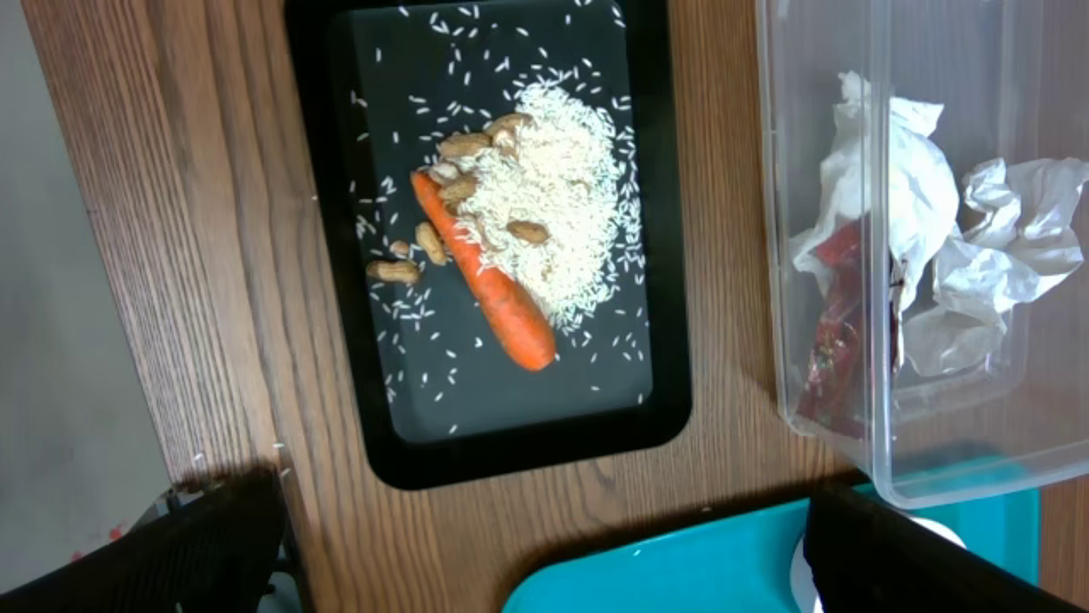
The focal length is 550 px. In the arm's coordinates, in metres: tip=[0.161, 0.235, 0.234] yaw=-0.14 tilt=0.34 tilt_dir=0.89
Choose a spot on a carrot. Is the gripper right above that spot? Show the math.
Carrot: at (519, 326)
Spot straight below the gripper: (472, 299)
Offset right in the picture ≈ 0.026 m
Offset up in the picture ≈ -0.012 m
Picture right, in the arm's axes = (cos(yaw), sin(yaw)) = (cos(-0.14), sin(-0.14)) = (0.990, -0.140)
Picture up, in the arm's axes = (-sin(yaw), cos(yaw)) = (0.140, 0.990)
Move = offset right × picture right + offset up × picture up = 0.026 × (0.990, -0.140) + (-0.012) × (0.140, 0.990) = (0.024, -0.016) m
New position = tip + move = (0.161, 0.235) + (0.024, -0.016) = (0.185, 0.219) m
Length of the move = √(0.024² + (-0.016)²) = 0.029 m
Lined up (within 0.02 m)? 0.029 ≥ 0.02, so no
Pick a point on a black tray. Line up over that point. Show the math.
Black tray: at (575, 411)
Spot straight below the gripper: (472, 299)
Offset right in the picture ≈ 0.065 m
Offset up in the picture ≈ -0.073 m
Picture right, in the arm's axes = (cos(yaw), sin(yaw)) = (cos(-0.14), sin(-0.14)) = (0.990, -0.140)
Picture up, in the arm's axes = (-sin(yaw), cos(yaw)) = (0.140, 0.990)
Move = offset right × picture right + offset up × picture up = 0.065 × (0.990, -0.140) + (-0.073) × (0.140, 0.990) = (0.054, -0.081) m
New position = tip + move = (0.161, 0.235) + (0.054, -0.081) = (0.215, 0.154) m
Length of the move = √(0.054² + (-0.081)²) = 0.097 m
Lined up to begin with (within 0.02 m)? 0.097 ≥ 0.02, so no
